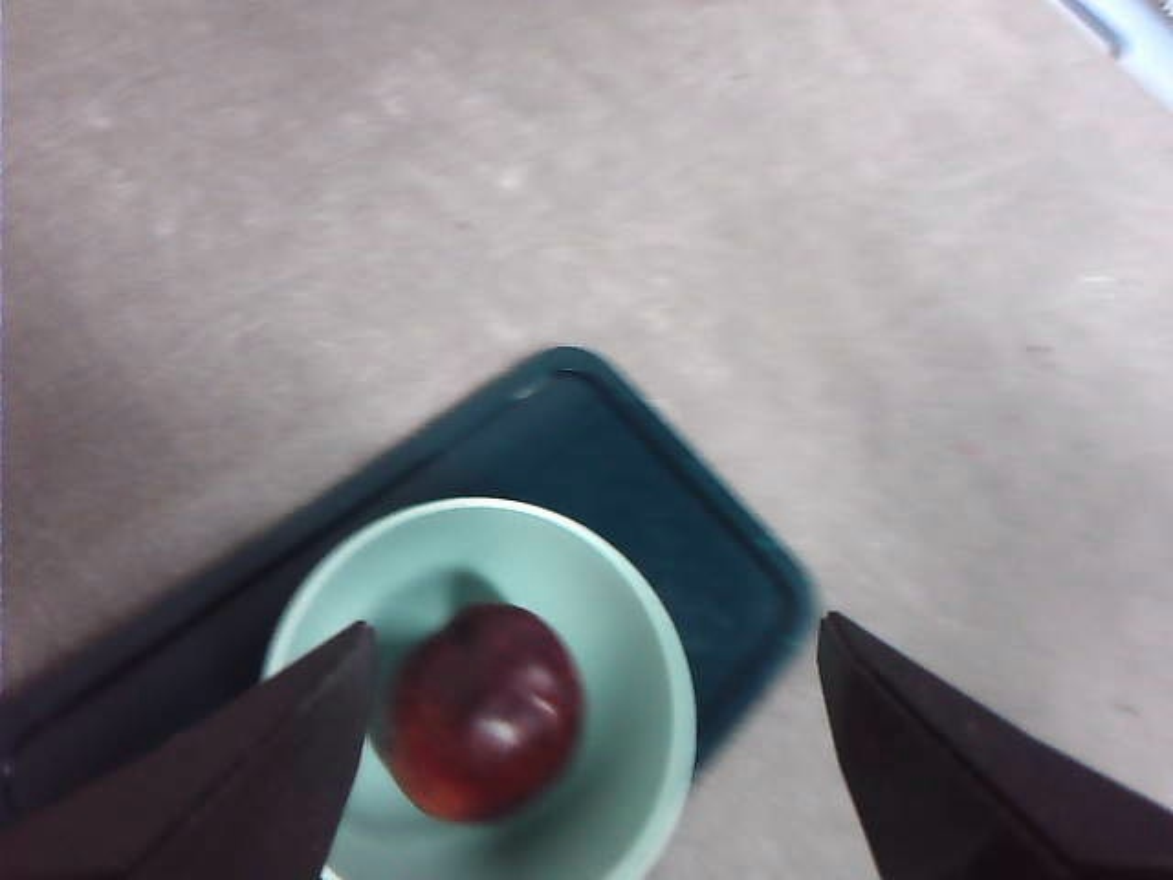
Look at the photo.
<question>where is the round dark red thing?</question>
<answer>it's inside the pale green bowl.</answer>
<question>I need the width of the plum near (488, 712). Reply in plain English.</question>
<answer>Around 2.5 inches, I'd say.</answer>
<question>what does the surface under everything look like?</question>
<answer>a mottled beige-grey surface</answer>
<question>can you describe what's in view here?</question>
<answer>a pale green bowl holding a shiny dark red fruit sits on a dark teal tray, on a mottled beige-grey surface. two dark gripper fingers reach in from the bottom of the view, and part of something pale blue-white shows in the top right corner.</answer>
